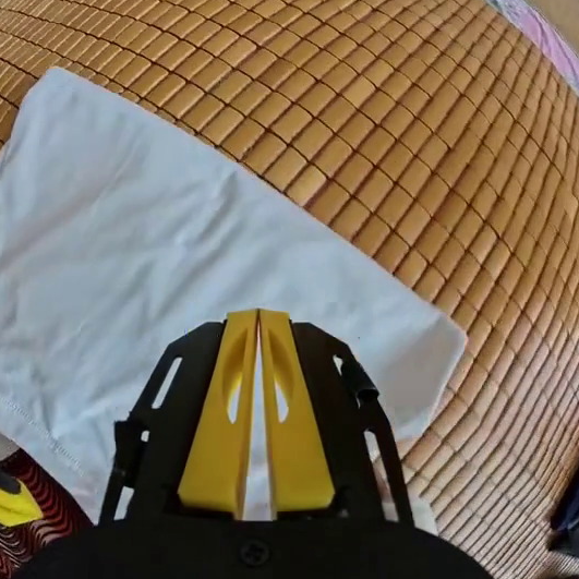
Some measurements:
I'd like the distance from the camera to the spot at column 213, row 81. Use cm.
23.3 cm

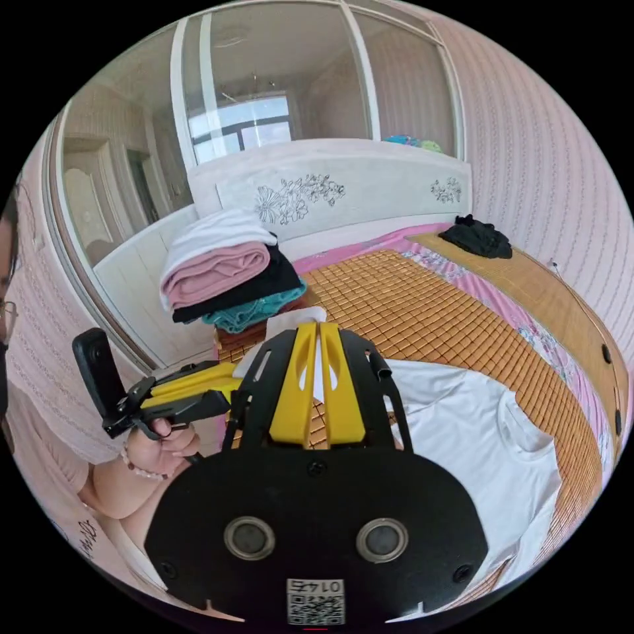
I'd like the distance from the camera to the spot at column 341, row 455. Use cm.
4.8 cm

